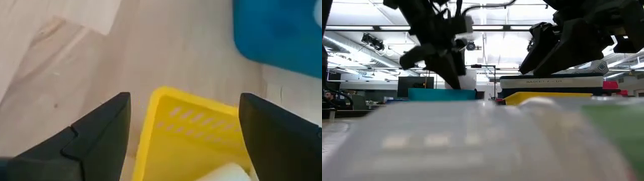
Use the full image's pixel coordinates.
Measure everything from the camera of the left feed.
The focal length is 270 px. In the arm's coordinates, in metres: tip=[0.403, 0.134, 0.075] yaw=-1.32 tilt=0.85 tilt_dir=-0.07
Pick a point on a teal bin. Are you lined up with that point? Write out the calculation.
Teal bin: pixel (293, 22)
Spot straight below the gripper: (137, 134)
Offset right in the picture ≈ 0.090 m
Offset up in the picture ≈ 0.070 m
Picture right, in the arm's axes = (cos(yaw), sin(yaw)) = (cos(-1.32), sin(-1.32)) = (0.248, -0.969)
Picture up, in the arm's axes = (-sin(yaw), cos(yaw)) = (0.969, 0.248)
Move = offset right × picture right + offset up × picture up = 0.090 × (0.248, -0.969) + 0.070 × (0.969, 0.248) = (0.090, -0.070) m
New position = tip + move = (0.403, 0.134) + (0.090, -0.070) = (0.493, 0.064) m
Distance to move = √(0.090² + (-0.070)²) = 0.114 m
Lined up (within 0.02 m)? 0.114 ≥ 0.02, so no
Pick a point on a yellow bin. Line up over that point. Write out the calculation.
Yellow bin: pixel (175, 130)
Spot straight below the gripper: (137, 134)
Offset right in the picture ≈ 0.022 m
Offset up in the picture ≈ 0.001 m
Picture right, in the arm's axes = (cos(yaw), sin(yaw)) = (cos(-1.32), sin(-1.32)) = (0.248, -0.969)
Picture up, in the arm's axes = (-sin(yaw), cos(yaw)) = (0.969, 0.248)
Move = offset right × picture right + offset up × picture up = 0.022 × (0.248, -0.969) + 0.001 × (0.969, 0.248) = (0.006, -0.021) m
New position = tip + move = (0.403, 0.134) + (0.006, -0.021) = (0.409, 0.113) m
Distance to move = √(0.006² + (-0.021)²) = 0.022 m
Lined up already (within 0.02 m)? 0.022 ≥ 0.02, so no
